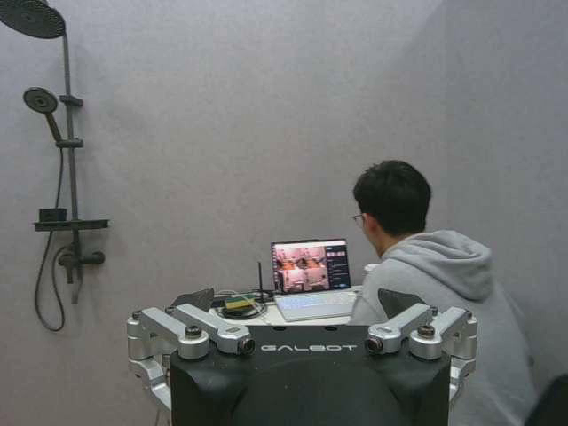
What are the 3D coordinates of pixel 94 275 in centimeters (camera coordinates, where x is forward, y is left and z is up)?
(164.9, 88.1, -28.8)

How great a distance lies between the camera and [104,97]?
162.2 cm

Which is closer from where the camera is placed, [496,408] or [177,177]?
[496,408]

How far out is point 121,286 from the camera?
5.460 feet

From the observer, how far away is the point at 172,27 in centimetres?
164.0

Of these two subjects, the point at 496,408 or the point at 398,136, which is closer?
the point at 496,408

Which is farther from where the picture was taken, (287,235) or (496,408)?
(287,235)

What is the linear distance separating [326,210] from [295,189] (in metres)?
0.189

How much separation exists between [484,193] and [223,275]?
1.264 meters

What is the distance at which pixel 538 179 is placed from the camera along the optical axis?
127.1 cm

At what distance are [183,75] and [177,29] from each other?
21.8 centimetres

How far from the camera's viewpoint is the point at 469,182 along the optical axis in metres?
1.638

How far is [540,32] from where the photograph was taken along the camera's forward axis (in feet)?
4.082

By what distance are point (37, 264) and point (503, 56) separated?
2.232 meters

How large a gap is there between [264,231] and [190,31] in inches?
40.07

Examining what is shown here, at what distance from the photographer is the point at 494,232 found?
149.3 cm

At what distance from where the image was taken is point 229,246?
170.9cm

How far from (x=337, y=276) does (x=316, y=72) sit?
995mm

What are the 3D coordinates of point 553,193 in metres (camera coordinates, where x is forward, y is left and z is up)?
(1.211, -0.957, 0.077)

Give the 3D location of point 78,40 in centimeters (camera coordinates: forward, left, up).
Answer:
(160.1, 93.1, 80.9)

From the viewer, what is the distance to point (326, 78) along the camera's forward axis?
1724 mm
